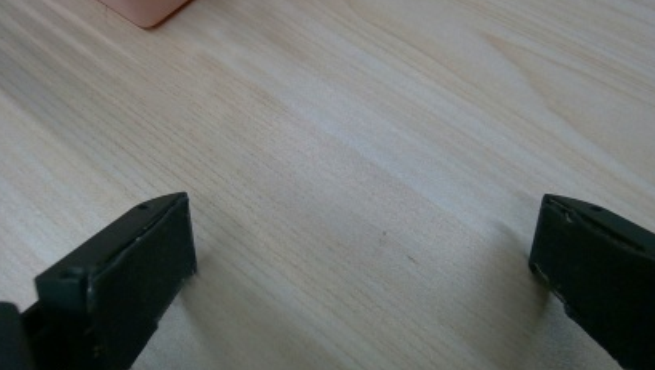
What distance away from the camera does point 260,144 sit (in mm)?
144

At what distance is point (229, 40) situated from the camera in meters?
0.166

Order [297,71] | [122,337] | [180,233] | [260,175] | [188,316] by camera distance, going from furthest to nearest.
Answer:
[297,71], [260,175], [188,316], [180,233], [122,337]

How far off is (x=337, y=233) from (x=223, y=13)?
12.6cm

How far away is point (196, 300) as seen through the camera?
0.387 ft

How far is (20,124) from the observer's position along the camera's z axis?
150 mm

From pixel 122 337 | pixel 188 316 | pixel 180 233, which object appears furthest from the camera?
pixel 188 316

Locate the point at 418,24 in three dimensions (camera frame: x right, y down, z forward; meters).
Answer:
(0.045, -0.079, 0.170)

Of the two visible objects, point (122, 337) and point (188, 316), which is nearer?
point (122, 337)

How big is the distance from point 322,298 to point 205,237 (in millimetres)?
48

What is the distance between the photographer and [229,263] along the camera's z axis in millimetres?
125

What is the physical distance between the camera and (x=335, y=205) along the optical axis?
133mm

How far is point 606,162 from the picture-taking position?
0.455 ft

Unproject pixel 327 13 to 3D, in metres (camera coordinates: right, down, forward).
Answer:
(0.000, -0.086, 0.173)

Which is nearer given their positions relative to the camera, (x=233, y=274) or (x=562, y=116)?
(x=233, y=274)

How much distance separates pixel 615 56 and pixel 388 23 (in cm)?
10.7

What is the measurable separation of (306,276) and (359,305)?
0.021 m

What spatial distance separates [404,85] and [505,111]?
0.147ft

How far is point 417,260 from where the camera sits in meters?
0.124

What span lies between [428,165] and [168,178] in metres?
0.103

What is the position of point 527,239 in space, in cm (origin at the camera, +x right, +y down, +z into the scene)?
(7.4, 2.0, 12.7)

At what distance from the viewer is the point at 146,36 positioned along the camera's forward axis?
0.553 ft

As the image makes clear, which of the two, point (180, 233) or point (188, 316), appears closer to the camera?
point (180, 233)
